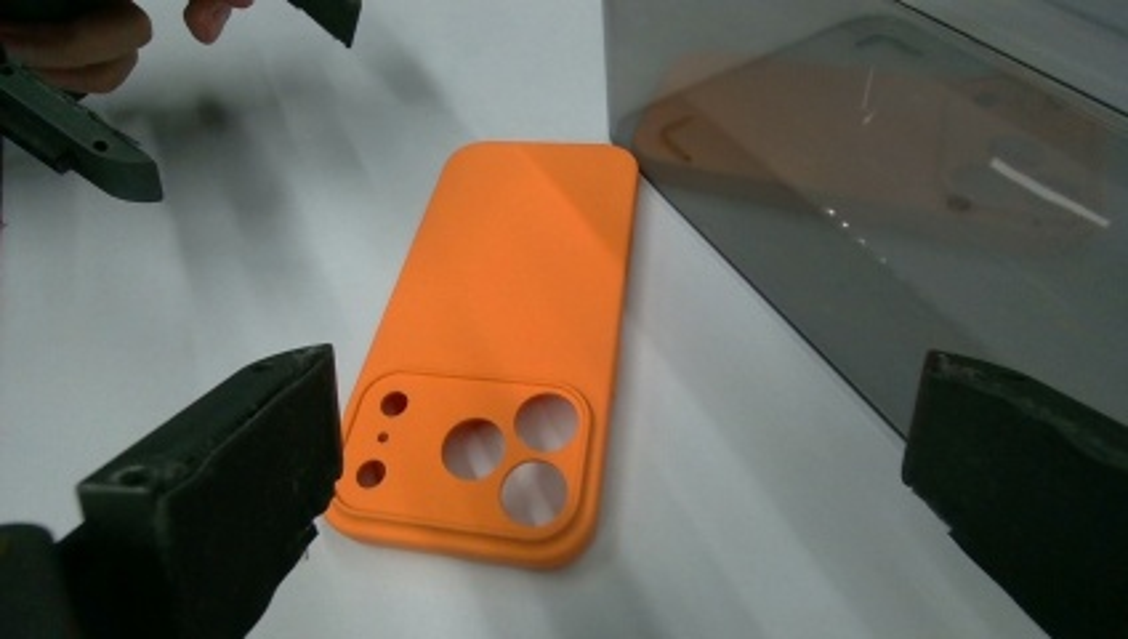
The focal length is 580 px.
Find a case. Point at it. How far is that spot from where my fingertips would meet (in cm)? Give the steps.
Where the fingertips would meet: pixel (608, 352), depth ≈ 11.2 cm
Case: pixel (506, 331), depth ≈ 17.5 cm
Ahead = object depth - fingertip depth = 17.5 - 11.2 = 6.3 cm
Right of the fingertips ≈ -2.6 cm
Down from the fingertips ≈ -0.3 cm
Straight-line distance = sqrt(ahead^2 + right^2 + down^2) = sqrt(6.3^2 + (-2.6)^2 + (-0.3)^2) = 6.8 cm
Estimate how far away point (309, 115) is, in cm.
27.2
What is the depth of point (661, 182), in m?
0.219
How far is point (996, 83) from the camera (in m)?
0.226
